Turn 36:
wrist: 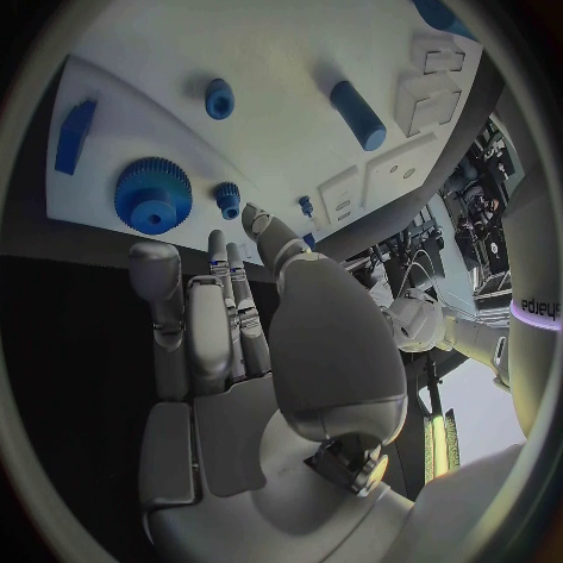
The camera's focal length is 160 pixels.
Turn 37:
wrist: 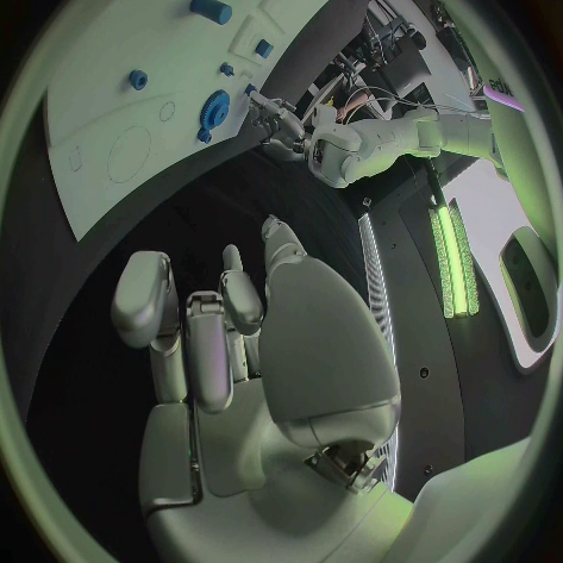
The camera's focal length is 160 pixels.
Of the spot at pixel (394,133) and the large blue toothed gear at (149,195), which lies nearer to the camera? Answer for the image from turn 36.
large blue toothed gear at (149,195)

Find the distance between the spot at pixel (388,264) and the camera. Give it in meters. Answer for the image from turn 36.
1.22

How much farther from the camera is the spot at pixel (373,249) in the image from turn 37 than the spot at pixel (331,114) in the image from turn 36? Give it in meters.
1.91

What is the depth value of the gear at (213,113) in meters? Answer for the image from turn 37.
0.19

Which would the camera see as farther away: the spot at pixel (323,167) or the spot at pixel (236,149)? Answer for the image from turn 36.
spot at pixel (323,167)

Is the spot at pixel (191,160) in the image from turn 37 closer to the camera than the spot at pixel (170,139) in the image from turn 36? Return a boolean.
False

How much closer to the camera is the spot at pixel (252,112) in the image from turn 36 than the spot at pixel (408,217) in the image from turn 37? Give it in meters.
1.66

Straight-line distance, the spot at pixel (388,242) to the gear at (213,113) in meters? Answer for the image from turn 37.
2.25

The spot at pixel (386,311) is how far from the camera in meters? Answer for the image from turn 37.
1.43

